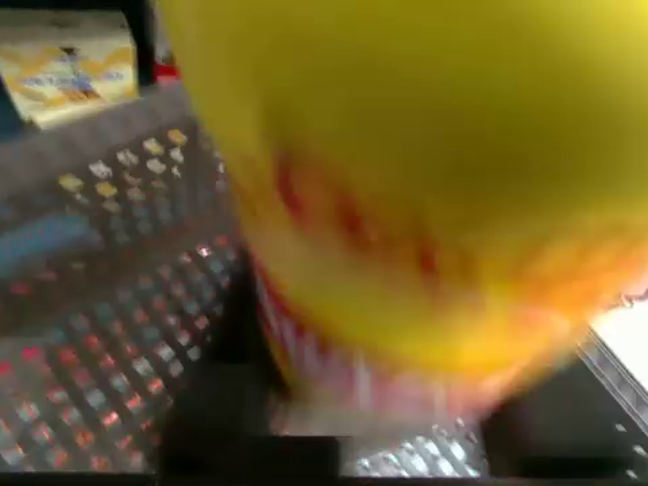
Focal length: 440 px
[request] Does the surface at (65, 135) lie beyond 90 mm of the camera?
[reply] Yep.
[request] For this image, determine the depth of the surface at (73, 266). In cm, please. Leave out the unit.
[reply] 19.9
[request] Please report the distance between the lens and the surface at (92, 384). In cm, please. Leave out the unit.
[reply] 20.1
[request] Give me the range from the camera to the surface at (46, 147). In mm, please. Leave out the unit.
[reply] 160
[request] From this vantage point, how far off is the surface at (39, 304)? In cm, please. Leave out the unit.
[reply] 19.8
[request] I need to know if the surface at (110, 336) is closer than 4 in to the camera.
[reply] Nope.
